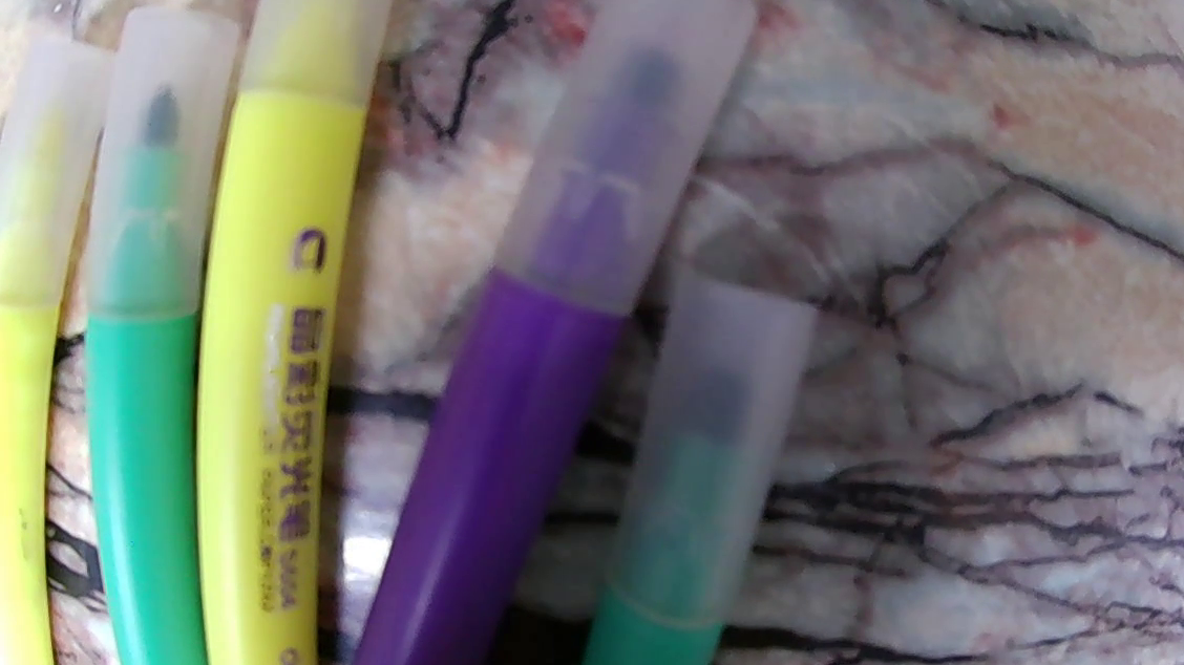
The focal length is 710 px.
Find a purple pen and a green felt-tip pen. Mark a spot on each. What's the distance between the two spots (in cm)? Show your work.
Purple pen: pixel (659, 57), depth ≈ 7.2 cm
Green felt-tip pen: pixel (735, 348), depth ≈ 7.0 cm
Difference across the image ≈ 3.3 cm
Depth difference = 7.2 - 7.0 = 0.2 cm
Straight-line distance = √(difference across the image² + depth difference²) = √(3.3² + 0.2²) = 3.3 cm
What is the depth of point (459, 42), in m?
0.07
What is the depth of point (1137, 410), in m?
0.08
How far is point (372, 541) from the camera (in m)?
0.08
